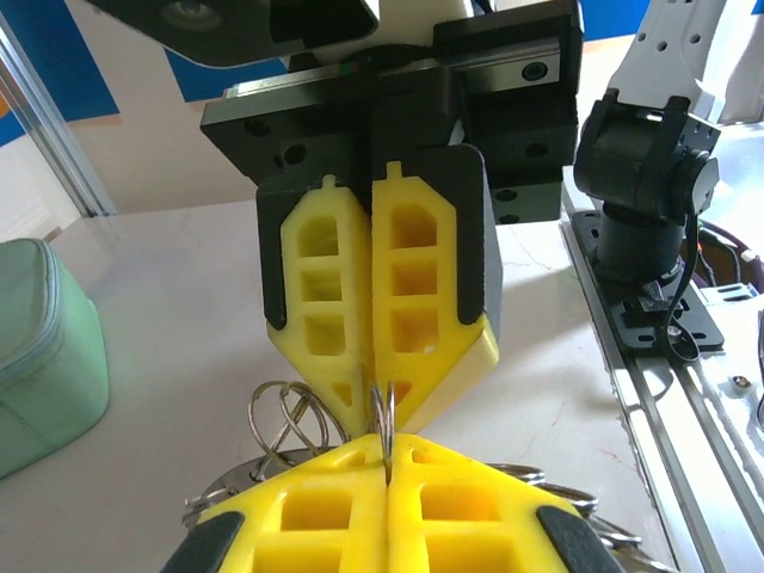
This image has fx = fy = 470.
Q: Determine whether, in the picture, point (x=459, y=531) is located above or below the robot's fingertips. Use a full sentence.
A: In the picture, point (x=459, y=531) is below the robot's fingertips.
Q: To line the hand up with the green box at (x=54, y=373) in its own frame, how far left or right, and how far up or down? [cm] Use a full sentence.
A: To center the green box at (x=54, y=373) on the tool axis, the gripper moves 24.7 centimetres left and 13.6 centimetres down.
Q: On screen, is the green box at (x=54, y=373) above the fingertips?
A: Yes.
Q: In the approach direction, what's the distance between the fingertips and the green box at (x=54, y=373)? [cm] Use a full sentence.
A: The axial distance from the jaws to the green box at (x=54, y=373) is 21.2 centimetres.
